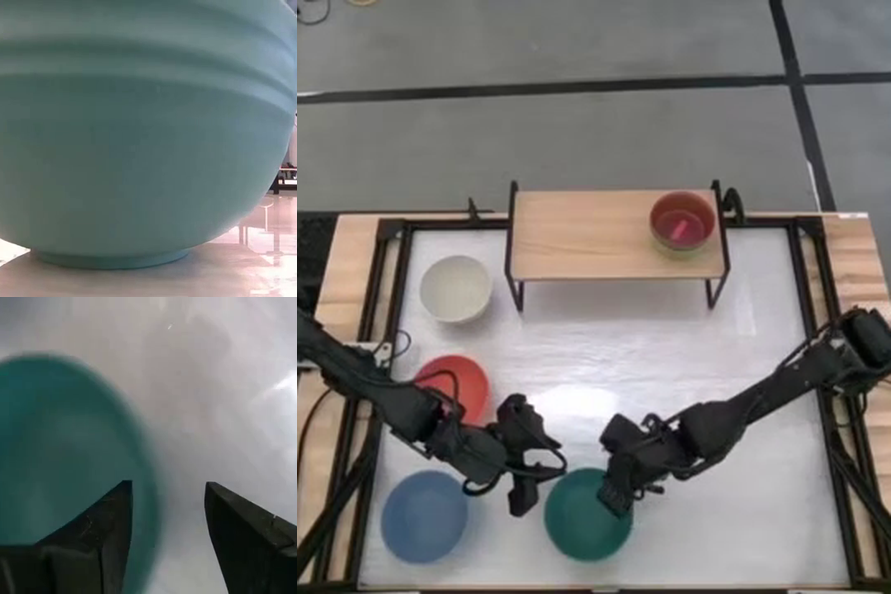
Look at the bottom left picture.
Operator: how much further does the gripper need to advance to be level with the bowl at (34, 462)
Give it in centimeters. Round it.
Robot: 9 cm
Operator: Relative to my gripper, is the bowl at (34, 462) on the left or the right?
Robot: left
